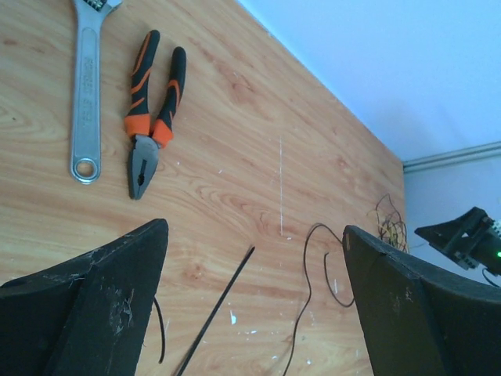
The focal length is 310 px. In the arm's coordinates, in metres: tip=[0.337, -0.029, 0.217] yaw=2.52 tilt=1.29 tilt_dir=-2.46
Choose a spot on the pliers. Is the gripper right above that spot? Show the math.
Pliers: pixel (149, 139)
Spot straight below the gripper: (108, 254)
Gap right in the image ~ 0.016 m
Gap up in the image ~ 0.124 m
Image right, in the arm's axes = (cos(yaw), sin(yaw)) = (cos(2.52), sin(2.52)) = (-0.813, 0.582)
Image up, in the arm's axes = (-sin(yaw), cos(yaw)) = (-0.582, -0.813)
Move = gap right * image right + gap up * image up = 0.016 * (-0.813, 0.582) + 0.124 * (-0.582, -0.813) = (-0.085, -0.091) m
Target = tip + move = (0.337, -0.029) + (-0.085, -0.091) = (0.252, -0.120) m
Distance to move = sqrt((-0.085)**2 + (-0.091)**2) = 0.125 m
Lined up (within 0.02 m)? 0.125 >= 0.02, so no
